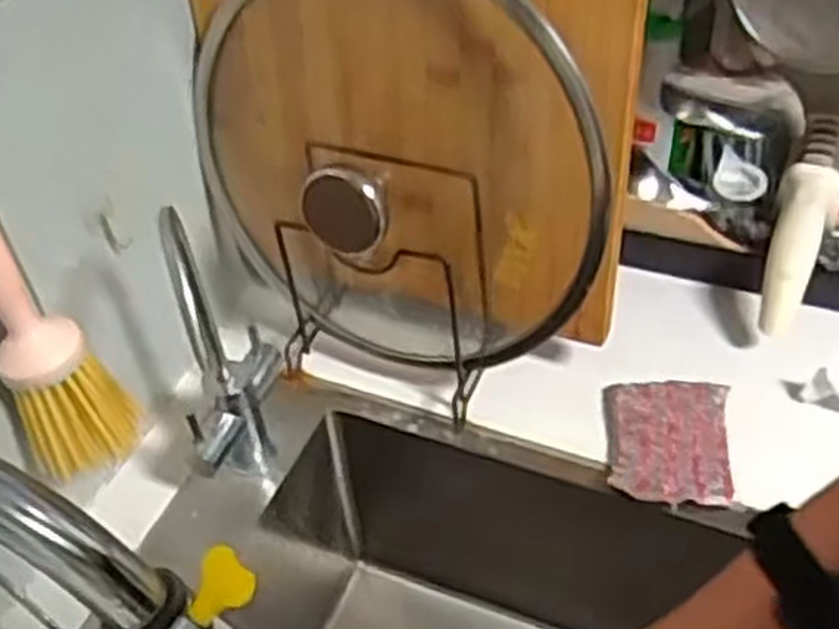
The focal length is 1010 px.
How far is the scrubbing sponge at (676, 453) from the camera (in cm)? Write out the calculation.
Edges: (605, 445), (729, 445)
Actual size ≈ 8.8 cm
Apparent size = 729 − 605 = 124 px
Distance from the camera = focal length × actual size ÷ apparent size = 1010 × 8.8 ÷ 124 = 71.7 cm
